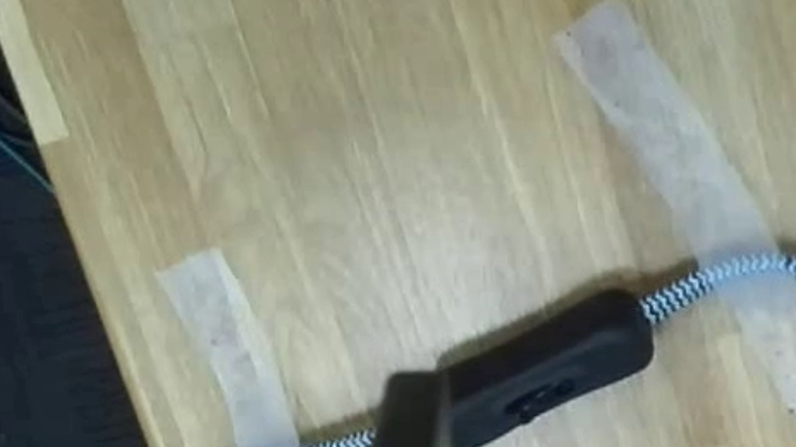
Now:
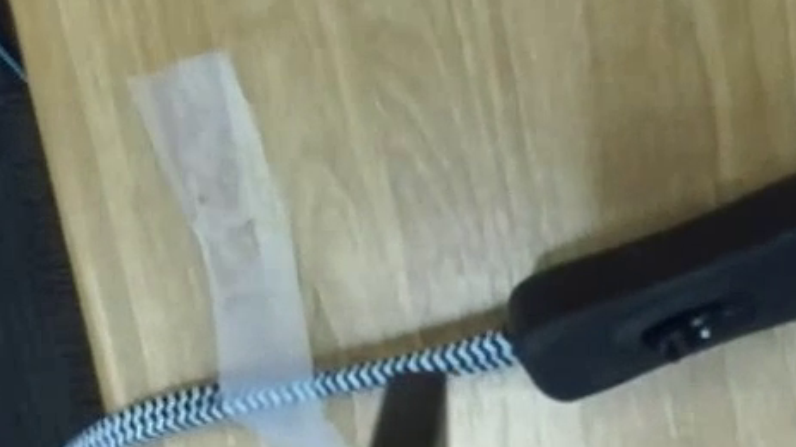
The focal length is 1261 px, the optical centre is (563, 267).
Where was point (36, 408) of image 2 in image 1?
[45, 437]
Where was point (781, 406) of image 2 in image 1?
[606, 437]
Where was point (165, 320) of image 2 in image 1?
[198, 422]
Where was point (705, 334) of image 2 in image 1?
[548, 401]
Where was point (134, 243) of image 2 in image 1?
[170, 374]
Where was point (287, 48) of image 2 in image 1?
[258, 242]
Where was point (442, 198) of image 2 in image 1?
[371, 327]
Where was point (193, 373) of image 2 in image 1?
out of view
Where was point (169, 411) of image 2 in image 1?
out of view
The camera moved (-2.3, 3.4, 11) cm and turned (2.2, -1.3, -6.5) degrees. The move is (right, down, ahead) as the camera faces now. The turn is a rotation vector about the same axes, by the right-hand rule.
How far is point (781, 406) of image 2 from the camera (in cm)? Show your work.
In image 1: (606, 437)
Lens distortion: small
Corrected for the turn = (606, 437) rotated by (-2.2, 1.3, 6.5) degrees = (613, 492)
Shift in x = 613 - 781 = -168 px
Pixels from centre = 613 - 563 = 50 px
Depth = (focal length * move right - pixels from centre * move ahead) / shift = (1261 * (-2.3) - 50 * 11) / (-168) = (-2900.3 - 550) / (-168) = -3450.3 / (-168) = 20.5 cm
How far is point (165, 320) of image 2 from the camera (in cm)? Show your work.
In image 1: (198, 422)
Lens distortion: small
Corrected for the turn = (198, 422) rotated by (-2.2, 1.3, 6.5) degrees = (209, 429)
Shift in y = 429 - 320 = 109 px
Pixels from centre = 429 - 267 = 162 px
Depth = (focal length * move down - pixels from centre * move ahead) / shift = (1261 * 3.4 - 162 * 11) / 109 = (4287.4 - 1782) / 109 = 2505.4 / 109 = 23.0 cm
